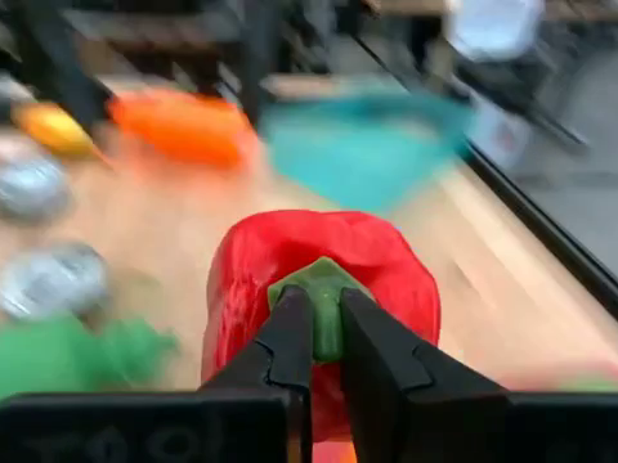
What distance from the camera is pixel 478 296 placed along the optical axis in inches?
15.67

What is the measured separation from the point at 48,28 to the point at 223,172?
35.5 centimetres

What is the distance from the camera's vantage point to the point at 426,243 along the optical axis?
0.454 meters

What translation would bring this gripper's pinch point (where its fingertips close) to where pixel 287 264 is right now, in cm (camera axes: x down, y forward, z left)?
(-1.0, 0.4, 0.9)

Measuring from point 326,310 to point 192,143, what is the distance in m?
0.484

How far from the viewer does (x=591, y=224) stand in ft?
6.699

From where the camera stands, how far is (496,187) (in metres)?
0.546

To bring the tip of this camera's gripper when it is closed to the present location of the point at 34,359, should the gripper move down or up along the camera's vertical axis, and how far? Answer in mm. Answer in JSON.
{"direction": "down", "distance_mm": 57}

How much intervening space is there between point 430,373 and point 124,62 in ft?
0.805

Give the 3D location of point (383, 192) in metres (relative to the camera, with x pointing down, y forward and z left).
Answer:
(-0.043, 0.460, -0.080)

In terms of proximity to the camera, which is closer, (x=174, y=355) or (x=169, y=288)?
(x=174, y=355)

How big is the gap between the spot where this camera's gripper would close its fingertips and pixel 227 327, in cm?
2.6

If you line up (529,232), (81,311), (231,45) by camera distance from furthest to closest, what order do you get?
(529,232), (81,311), (231,45)

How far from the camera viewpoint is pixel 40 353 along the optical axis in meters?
0.233

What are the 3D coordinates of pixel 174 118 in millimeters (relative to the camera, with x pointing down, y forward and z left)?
(-147, 527, 175)

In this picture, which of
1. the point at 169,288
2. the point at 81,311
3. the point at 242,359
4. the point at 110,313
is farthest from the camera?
the point at 169,288

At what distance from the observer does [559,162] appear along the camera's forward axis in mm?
2512

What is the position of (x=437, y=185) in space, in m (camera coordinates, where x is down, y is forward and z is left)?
(-0.059, 0.550, -0.165)

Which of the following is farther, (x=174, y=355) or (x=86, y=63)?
(x=174, y=355)

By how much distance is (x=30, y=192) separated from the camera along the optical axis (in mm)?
412

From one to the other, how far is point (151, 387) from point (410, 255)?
0.249m

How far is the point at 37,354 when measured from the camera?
0.232 m

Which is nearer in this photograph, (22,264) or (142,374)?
(142,374)

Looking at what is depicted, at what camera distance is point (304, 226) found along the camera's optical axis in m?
0.119

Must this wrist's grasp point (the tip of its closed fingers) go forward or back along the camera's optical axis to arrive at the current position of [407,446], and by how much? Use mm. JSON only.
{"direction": "back", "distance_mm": 53}

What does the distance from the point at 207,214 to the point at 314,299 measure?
1.266 ft

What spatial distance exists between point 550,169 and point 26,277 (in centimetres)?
269.0
